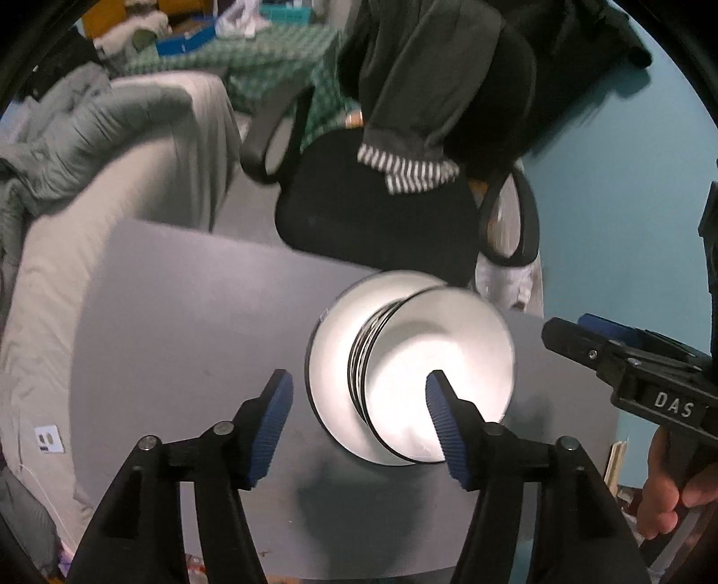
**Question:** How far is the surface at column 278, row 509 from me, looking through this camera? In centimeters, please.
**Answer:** I'd say 21.6 centimeters.

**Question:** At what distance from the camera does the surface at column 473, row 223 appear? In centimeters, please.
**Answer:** It's 62.4 centimeters away.

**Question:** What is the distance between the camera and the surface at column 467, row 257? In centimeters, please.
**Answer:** Depth: 59.8 centimeters.

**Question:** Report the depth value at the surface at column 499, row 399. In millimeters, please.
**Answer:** It's roughly 176 millimeters from the lens.

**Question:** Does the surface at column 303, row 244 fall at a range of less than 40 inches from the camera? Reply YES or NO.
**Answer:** YES

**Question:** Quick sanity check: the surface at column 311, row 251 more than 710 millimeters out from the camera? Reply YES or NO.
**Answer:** NO

